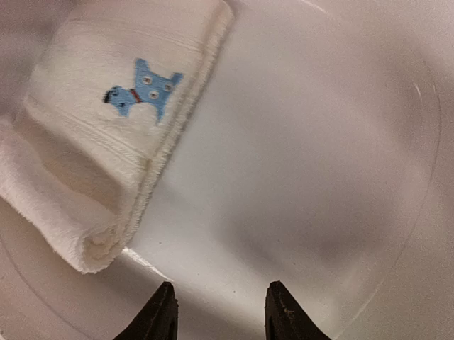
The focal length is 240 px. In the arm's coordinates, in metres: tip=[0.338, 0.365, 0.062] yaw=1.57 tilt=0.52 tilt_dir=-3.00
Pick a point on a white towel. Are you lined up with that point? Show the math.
White towel: pixel (118, 78)
Where the gripper would land: (227, 263)
Gap right in the picture ~ -0.062 m
Gap up in the picture ~ 0.109 m
Picture right, in the arm's axes = (cos(yaw), sin(yaw)) = (cos(1.57), sin(1.57)) = (0.001, 1.000)
Picture up, in the arm's axes = (-sin(yaw), cos(yaw)) = (-1.000, 0.001)
Move = gap right * picture right + gap up * picture up = -0.062 * (0.001, 1.000) + 0.109 * (-1.000, 0.001) = (-0.109, -0.062) m
New position = tip + move = (0.338, 0.365) + (-0.109, -0.062) = (0.229, 0.303) m
Distance to move = sqrt((-0.109)**2 + (-0.062)**2) = 0.125 m
Lined up (within 0.02 m)? 0.125 >= 0.02, so no
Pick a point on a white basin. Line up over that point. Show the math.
White basin: pixel (306, 180)
Where the gripper would land: (227, 263)
Gap right in the picture ~ 0.046 m
Gap up in the picture ~ 0.049 m
Picture right, in the arm's axes = (cos(yaw), sin(yaw)) = (cos(1.57), sin(1.57)) = (0.001, 1.000)
Picture up, in the arm's axes = (-sin(yaw), cos(yaw)) = (-1.000, 0.001)
Move = gap right * picture right + gap up * picture up = 0.046 * (0.001, 1.000) + 0.049 * (-1.000, 0.001) = (-0.049, 0.046) m
New position = tip + move = (0.338, 0.365) + (-0.049, 0.046) = (0.289, 0.411) m
Distance to move = sqrt((-0.049)**2 + 0.046**2) = 0.067 m
Already lined up (within 0.02 m)? 0.067 >= 0.02, so no
